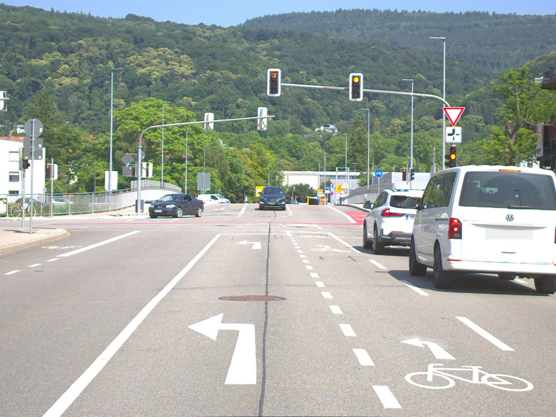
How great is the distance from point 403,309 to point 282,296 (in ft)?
6.20

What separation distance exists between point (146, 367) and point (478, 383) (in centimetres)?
272

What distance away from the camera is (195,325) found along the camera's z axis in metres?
12.7

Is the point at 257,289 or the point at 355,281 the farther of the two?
the point at 355,281

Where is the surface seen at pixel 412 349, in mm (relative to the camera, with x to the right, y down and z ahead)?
(1267, 1319, 11230)

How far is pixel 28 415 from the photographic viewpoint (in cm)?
794

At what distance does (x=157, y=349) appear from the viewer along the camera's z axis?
10.9 metres

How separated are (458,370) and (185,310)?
511cm

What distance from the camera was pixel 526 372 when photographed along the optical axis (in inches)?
395

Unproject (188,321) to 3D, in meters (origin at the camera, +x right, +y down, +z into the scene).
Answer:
(-0.99, 1.24, 13.21)

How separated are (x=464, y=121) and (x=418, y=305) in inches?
1205

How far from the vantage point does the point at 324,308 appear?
47.8 ft

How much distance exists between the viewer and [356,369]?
393 inches

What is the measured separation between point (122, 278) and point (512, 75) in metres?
35.2

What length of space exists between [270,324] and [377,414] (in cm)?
497

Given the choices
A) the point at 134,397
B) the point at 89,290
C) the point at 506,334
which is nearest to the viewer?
the point at 134,397

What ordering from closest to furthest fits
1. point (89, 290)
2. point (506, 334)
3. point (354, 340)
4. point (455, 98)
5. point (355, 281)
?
point (354, 340)
point (506, 334)
point (89, 290)
point (355, 281)
point (455, 98)

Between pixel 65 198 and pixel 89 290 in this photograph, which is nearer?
pixel 89 290

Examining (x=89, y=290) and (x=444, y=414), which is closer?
(x=444, y=414)

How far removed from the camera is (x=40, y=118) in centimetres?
3657

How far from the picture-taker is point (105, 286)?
58.1 ft

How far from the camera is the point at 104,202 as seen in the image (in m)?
74.1

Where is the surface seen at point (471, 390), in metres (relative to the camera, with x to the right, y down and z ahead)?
(1.48, 1.38, 9.07)
